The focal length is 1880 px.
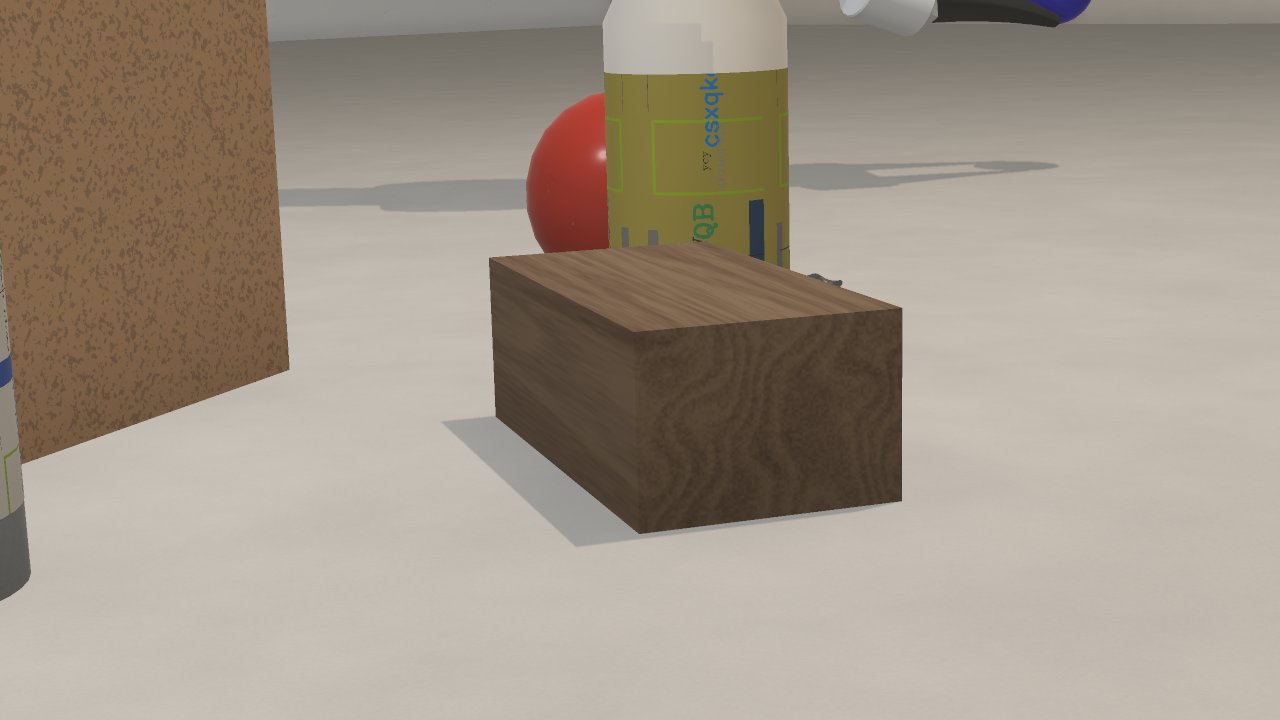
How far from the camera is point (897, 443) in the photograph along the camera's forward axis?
39.3cm

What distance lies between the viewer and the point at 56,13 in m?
0.450

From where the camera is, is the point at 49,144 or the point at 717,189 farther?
the point at 717,189

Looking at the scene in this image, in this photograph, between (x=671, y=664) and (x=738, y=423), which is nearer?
(x=671, y=664)

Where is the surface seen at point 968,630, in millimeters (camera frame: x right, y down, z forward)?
(56, 46, 317)

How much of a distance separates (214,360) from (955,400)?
201mm

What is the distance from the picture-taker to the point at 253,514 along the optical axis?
15.71 inches

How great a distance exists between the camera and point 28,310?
446mm

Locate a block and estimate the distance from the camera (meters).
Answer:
(698, 382), 0.375 meters

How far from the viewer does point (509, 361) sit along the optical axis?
464 millimetres

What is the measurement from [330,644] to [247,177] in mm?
236

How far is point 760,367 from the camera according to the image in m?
0.379

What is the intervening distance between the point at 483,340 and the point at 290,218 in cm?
35.1

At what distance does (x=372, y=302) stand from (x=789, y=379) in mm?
308

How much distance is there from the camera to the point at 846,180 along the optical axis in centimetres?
101.0

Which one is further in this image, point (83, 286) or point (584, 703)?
point (83, 286)

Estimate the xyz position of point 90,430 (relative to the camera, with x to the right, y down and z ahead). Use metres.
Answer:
(-0.137, 0.018, 0.469)

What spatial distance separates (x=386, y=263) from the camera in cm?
75.4
